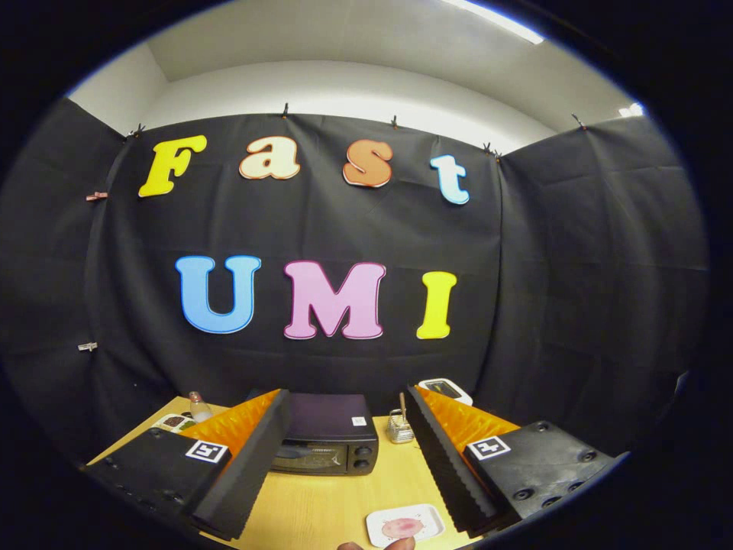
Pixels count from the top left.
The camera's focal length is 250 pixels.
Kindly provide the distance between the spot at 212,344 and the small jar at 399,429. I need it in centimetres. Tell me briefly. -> 73.2cm
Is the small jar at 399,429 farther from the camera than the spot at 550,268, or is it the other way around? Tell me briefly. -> The spot at 550,268 is deeper.
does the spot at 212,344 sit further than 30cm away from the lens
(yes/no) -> Yes.
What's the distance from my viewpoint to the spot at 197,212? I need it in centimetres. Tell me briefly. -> The depth is 73.2cm.
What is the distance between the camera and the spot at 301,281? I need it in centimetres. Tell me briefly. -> Approximately 81.6cm.
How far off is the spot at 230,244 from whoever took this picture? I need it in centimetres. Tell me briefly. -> Approximately 76.3cm.
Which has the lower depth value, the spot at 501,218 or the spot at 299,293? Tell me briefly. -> The spot at 299,293 is closest.
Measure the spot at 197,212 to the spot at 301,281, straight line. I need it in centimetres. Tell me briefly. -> About 51.0cm apart.
